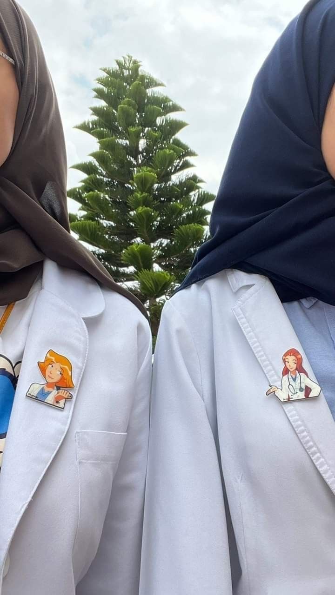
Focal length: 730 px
Would the orange-haired cartoon girl pin located at (54, 380) make it through a 0.07 metres-wide passage?

yes

how long is the thing, the coat pocket
In m, please.

0.138 metres

Tell me the distance between the coat pocket located at (94, 491) and the orange-haired cartoon girl pin located at (54, 380). In m, please.

0.105 metres

